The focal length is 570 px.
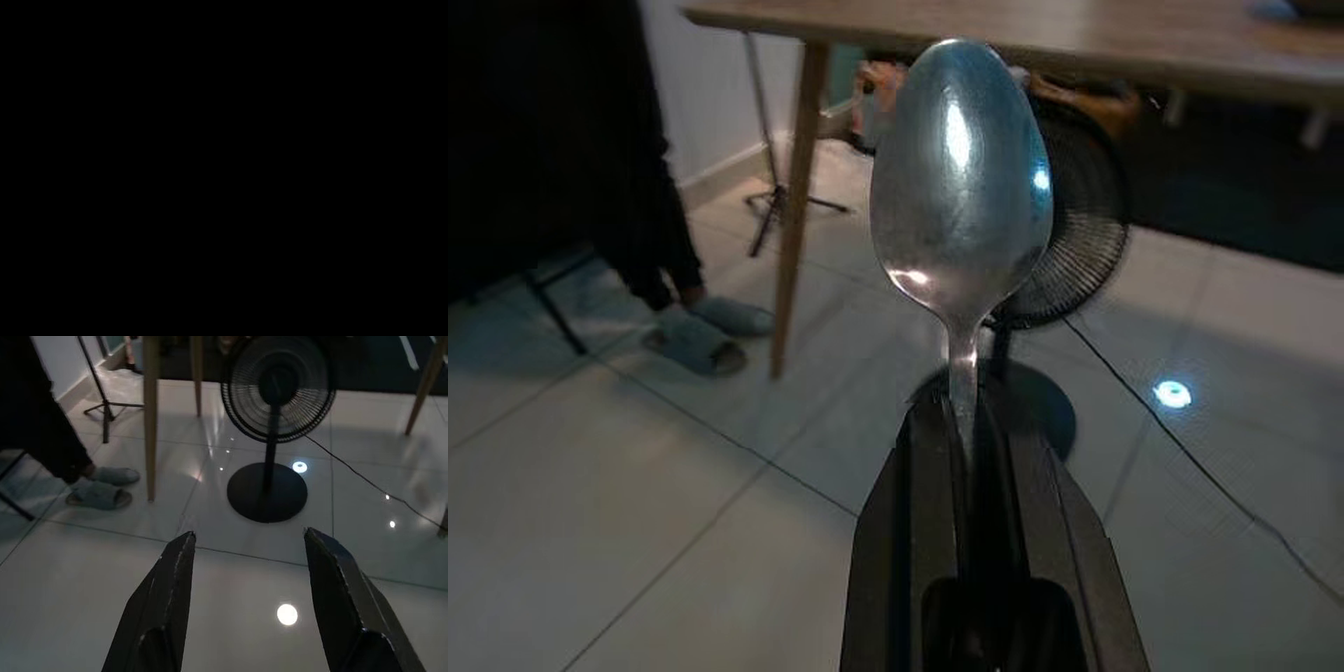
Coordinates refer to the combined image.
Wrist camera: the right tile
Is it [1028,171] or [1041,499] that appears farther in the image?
[1028,171]

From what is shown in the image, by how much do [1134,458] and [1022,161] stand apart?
1031mm

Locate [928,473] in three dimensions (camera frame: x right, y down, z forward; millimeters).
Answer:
(4, 20, 78)

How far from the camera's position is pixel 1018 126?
0.382 ft

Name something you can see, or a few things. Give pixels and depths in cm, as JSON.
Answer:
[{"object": "spoon", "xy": [962, 211], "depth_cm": 11.4}]

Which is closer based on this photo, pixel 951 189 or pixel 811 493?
pixel 951 189

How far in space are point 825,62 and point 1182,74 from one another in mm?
470

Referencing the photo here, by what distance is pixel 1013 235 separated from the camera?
0.375ft

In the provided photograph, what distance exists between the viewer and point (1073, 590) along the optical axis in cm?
6.4

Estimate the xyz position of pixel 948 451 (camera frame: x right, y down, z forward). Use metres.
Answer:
(0.008, 0.018, 0.082)

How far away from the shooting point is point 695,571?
34.82 inches

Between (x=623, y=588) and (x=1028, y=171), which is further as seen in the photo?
(x=623, y=588)

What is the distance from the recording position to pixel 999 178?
11.3cm

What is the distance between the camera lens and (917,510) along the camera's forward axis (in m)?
0.072

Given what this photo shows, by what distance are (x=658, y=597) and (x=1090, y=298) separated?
78.1 cm

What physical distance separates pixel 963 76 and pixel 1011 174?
0.023 metres

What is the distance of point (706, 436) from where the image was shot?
3.569 feet

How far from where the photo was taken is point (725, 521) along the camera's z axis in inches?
37.19
